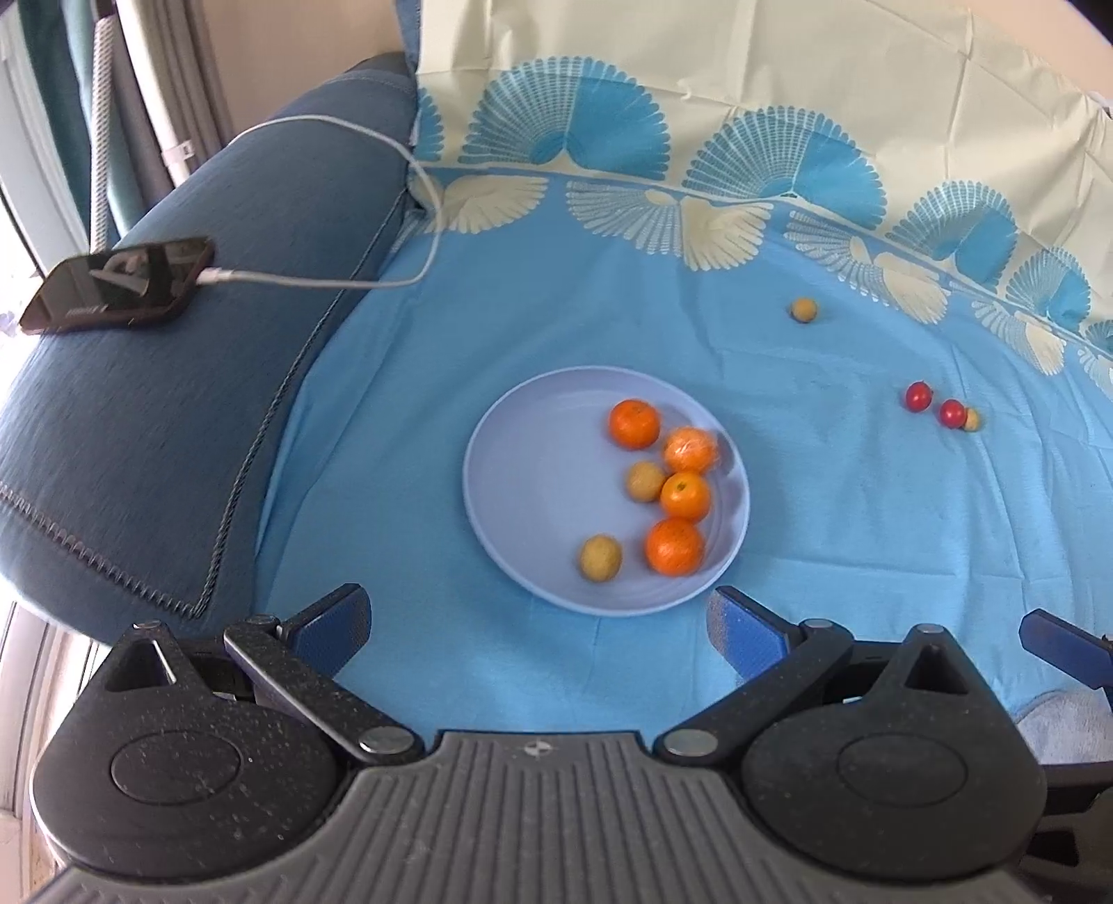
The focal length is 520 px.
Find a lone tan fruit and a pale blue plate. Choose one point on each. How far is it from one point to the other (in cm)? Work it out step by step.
Lone tan fruit: at (803, 310), depth ~ 47.1 cm
Pale blue plate: at (514, 444), depth ~ 37.4 cm
Offset in the image plane ~ 32.5 cm
Depth offset = 47.1 - 37.4 = 9.7 cm
Distance = sqrt(offset in the image plane**2 + depth offset**2) = sqrt(32.5**2 + 9.7**2) = 33.9 cm
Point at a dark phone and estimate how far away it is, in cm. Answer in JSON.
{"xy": [119, 284], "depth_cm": 24.0}
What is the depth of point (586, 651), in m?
0.305
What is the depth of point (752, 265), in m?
0.526
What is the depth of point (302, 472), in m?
0.364
